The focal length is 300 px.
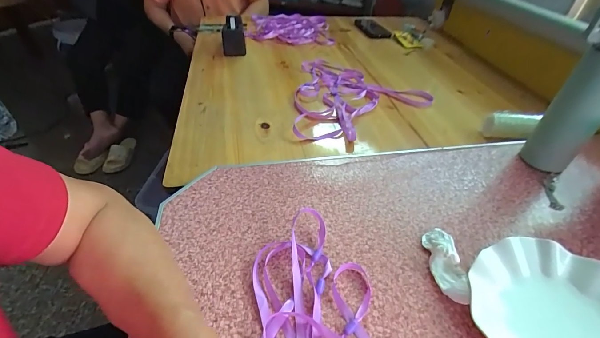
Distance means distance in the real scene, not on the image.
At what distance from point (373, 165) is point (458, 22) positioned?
725 mm

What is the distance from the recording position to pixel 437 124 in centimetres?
58.8

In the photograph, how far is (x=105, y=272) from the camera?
0.261 meters

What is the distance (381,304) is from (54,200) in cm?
31.9

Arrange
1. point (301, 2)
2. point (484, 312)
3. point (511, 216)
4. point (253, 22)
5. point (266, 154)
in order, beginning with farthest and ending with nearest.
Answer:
point (301, 2) > point (253, 22) > point (266, 154) > point (511, 216) > point (484, 312)

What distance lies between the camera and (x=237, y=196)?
1.361ft

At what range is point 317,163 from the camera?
468mm

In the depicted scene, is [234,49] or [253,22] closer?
[234,49]

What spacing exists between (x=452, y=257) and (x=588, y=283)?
140 mm

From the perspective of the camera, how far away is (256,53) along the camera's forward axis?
0.881 meters

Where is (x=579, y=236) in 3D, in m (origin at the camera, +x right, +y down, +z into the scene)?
(0.354, 0.086, 0.378)

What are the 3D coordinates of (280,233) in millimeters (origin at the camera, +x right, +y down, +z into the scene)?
(-25, 80, 372)

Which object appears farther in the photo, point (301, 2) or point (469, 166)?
point (301, 2)

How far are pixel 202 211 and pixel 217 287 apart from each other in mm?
110

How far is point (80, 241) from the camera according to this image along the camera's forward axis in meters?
0.265

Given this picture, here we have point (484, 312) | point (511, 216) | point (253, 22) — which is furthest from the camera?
point (253, 22)

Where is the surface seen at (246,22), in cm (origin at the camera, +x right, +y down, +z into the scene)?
(-18.3, -49.9, 102.1)

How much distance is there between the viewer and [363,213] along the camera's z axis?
398 mm

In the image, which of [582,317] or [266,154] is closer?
[582,317]

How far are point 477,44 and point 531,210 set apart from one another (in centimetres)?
72.6

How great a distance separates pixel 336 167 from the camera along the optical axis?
459 mm

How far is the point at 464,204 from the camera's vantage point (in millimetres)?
415

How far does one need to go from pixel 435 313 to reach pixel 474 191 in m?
0.207
